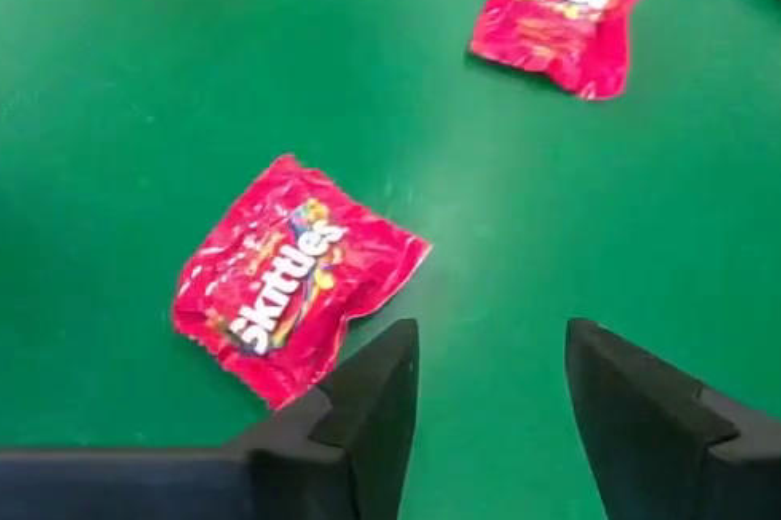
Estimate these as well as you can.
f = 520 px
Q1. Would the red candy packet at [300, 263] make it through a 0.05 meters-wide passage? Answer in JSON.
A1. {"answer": false}

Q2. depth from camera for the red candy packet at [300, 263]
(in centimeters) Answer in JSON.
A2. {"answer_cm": 19.2}

